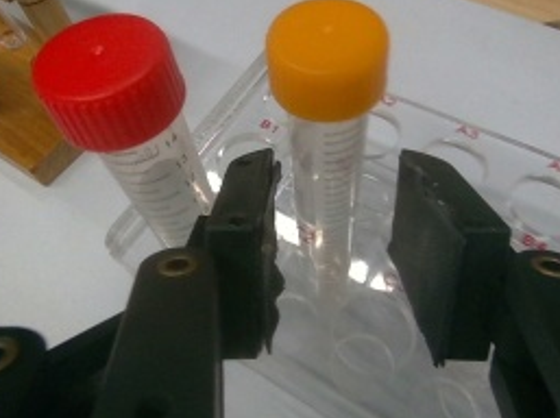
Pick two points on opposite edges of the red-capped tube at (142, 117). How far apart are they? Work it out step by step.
Real size ≈ 1.8 cm
Edges: (100, 156), (184, 80)
Size in pixels = √((184 − 100)² + (156 − 80)²) = 113 px
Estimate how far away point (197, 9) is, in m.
0.277
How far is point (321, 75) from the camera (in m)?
0.075
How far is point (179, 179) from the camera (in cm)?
7.3
